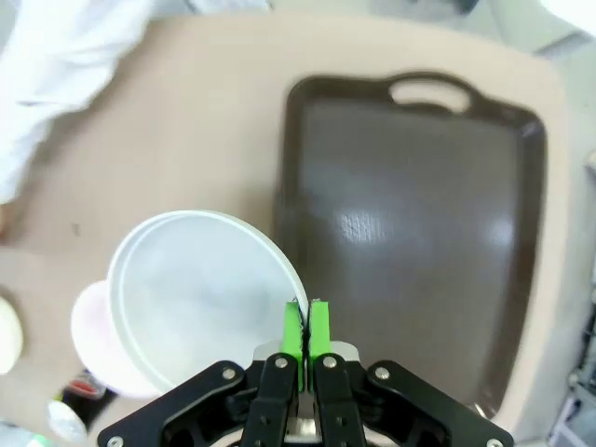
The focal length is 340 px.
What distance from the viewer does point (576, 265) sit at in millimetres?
1259

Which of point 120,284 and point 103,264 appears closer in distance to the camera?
point 120,284

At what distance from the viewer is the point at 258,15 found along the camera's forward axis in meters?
0.30

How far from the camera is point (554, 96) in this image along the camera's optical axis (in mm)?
312

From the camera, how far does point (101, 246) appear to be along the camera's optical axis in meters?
0.32

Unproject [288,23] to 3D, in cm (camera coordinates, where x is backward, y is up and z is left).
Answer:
(-30.2, 21.2, 1.5)

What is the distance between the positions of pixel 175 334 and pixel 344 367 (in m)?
0.12

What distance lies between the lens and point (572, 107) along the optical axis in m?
1.16

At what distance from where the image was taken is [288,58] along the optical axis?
306 millimetres

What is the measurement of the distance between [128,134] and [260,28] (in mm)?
175

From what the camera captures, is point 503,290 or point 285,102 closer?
point 285,102

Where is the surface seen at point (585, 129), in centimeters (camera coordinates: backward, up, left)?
(-117.4, 49.2, -137.6)

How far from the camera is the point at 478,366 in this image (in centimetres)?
35.2

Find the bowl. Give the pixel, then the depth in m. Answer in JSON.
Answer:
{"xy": [195, 298], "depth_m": 0.180}

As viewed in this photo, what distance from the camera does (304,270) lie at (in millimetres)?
330

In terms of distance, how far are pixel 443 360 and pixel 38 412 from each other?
1.920ft

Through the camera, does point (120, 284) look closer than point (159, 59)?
Yes

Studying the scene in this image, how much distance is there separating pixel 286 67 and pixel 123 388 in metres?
0.33
